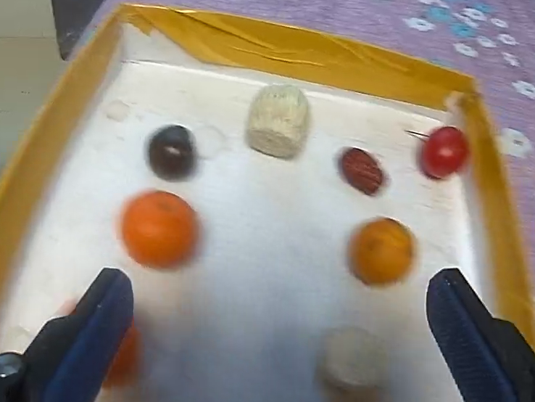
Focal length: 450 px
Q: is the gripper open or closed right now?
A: It's open, with the two fingers spread apart.
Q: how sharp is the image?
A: It's fairly soft and blurry, especially toward the bottom.
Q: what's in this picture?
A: A white tray with yellow tape around its rim holds several small round fruit-like items, a wrinkled dark red one and a couple of pale cork-like pieces, with dark gripper fingers at the bottom.
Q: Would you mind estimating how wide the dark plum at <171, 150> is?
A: 2.4 cm
